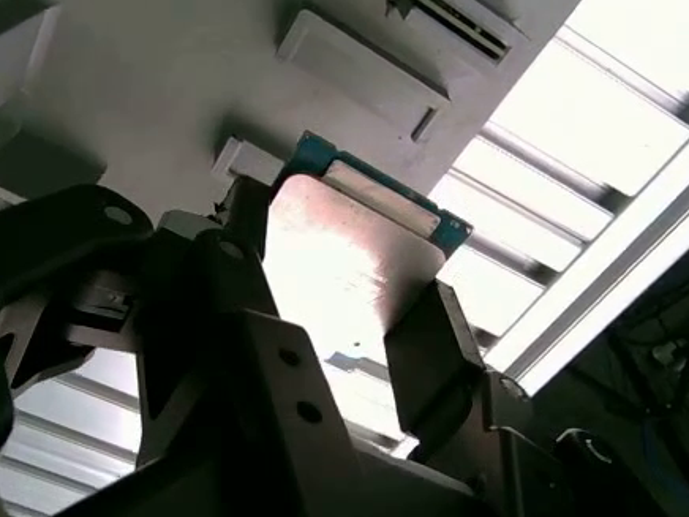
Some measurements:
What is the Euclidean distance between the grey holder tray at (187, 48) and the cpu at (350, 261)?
107 millimetres

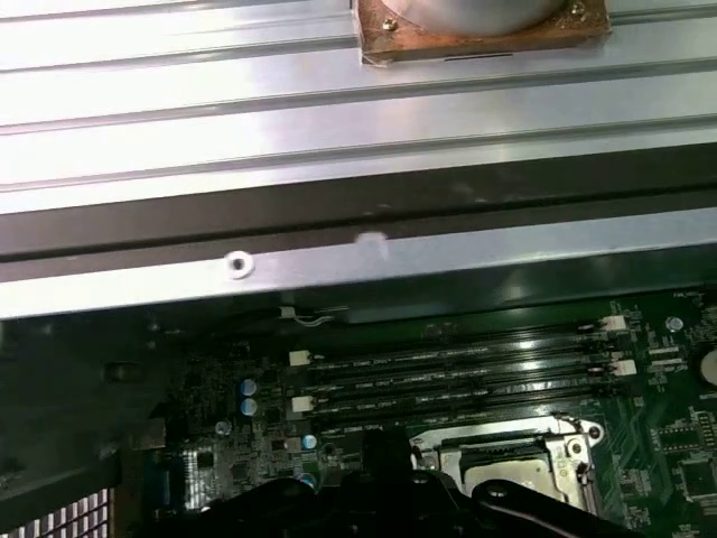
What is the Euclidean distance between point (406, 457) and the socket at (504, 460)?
104 millimetres

